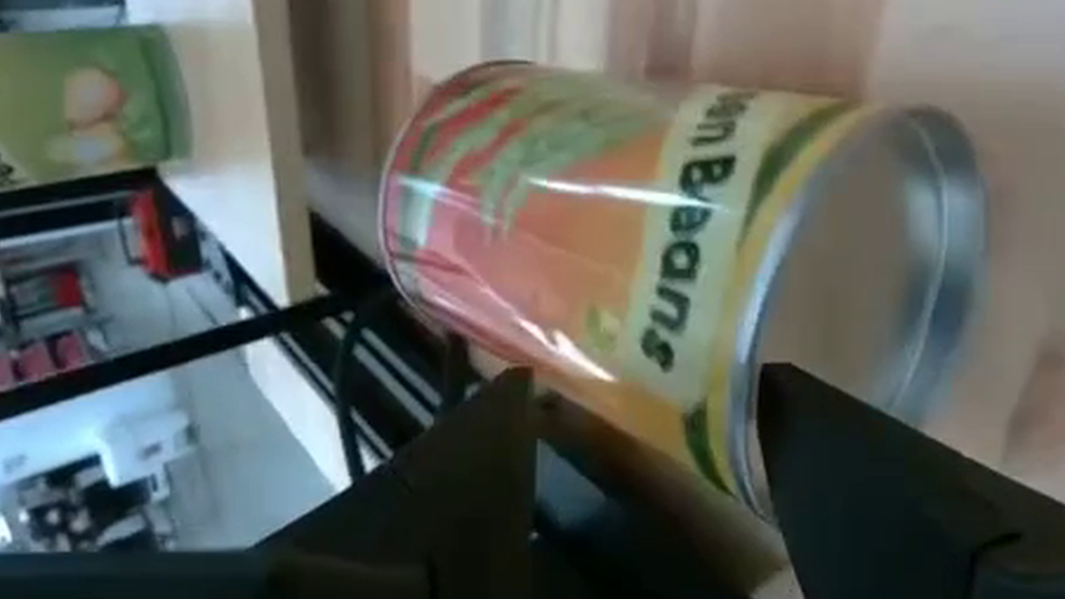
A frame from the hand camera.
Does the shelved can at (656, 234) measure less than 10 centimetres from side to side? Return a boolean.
true
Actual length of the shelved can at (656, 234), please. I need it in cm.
11.1 centimetres
